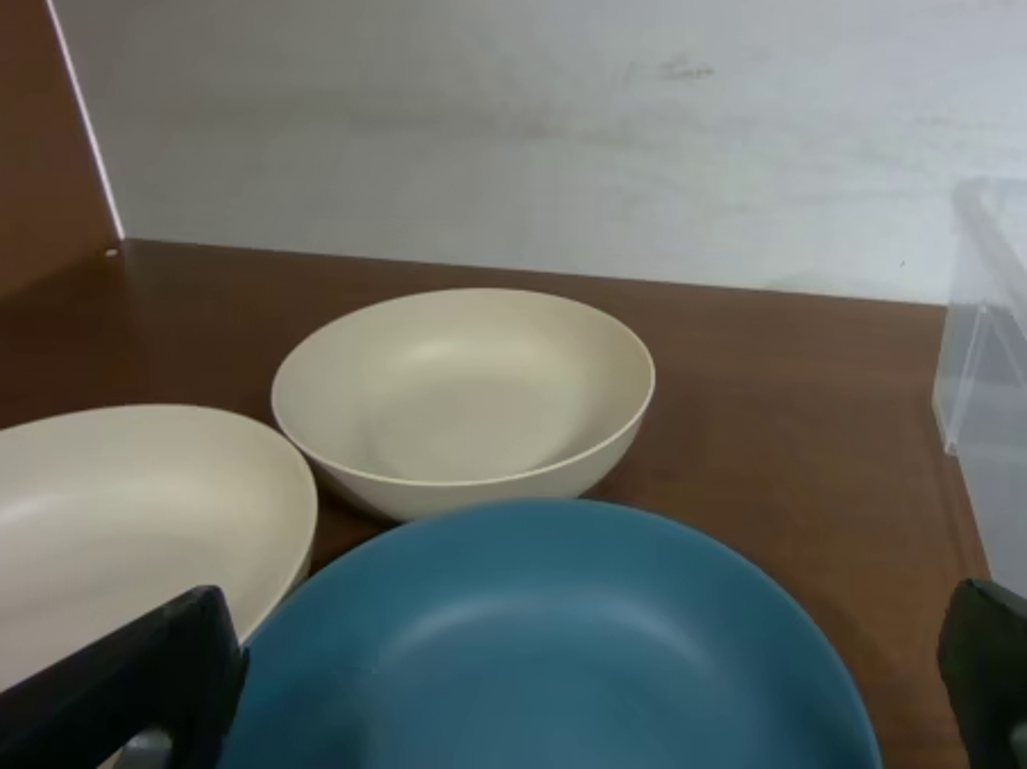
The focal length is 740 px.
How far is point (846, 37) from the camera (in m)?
0.519
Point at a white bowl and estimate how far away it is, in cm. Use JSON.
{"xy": [463, 398], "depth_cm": 45.6}
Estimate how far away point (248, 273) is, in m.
0.630
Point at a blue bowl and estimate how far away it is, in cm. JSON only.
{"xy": [538, 634], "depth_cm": 29.3}
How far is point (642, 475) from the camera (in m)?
0.400
